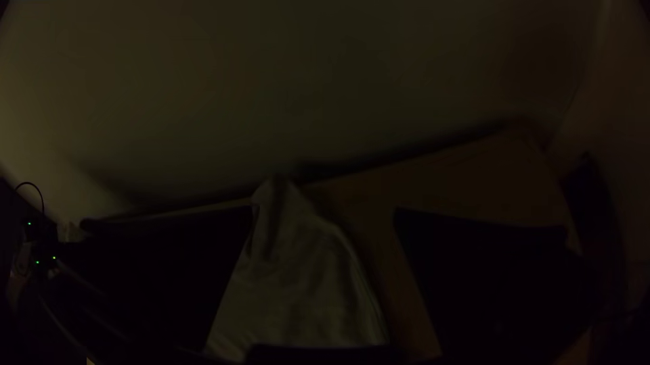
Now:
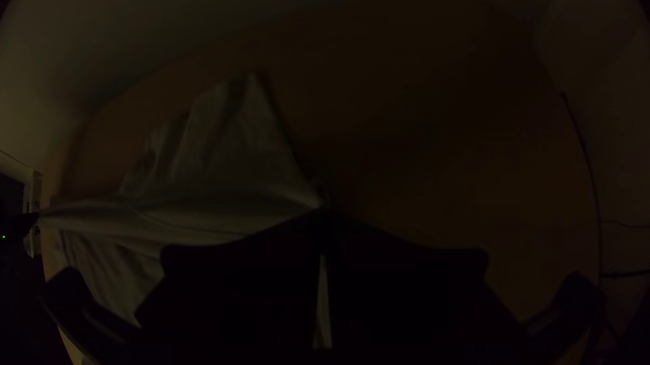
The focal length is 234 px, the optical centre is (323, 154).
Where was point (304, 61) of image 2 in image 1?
[374, 227]
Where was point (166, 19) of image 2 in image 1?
[236, 158]
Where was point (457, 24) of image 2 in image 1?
[497, 171]
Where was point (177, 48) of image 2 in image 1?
[245, 179]
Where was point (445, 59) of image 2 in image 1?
[484, 217]
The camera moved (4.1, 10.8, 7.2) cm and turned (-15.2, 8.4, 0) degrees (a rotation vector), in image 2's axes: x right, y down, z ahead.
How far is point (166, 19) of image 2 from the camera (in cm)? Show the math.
Match in image 1: (236, 158)
Lens distortion: too large to triangulate
Depth by eye ≈ 22.4 cm
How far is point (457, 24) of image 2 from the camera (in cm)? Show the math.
Match in image 1: (497, 171)
Lens distortion: too large to triangulate
Depth by eye ≈ 21.5 cm
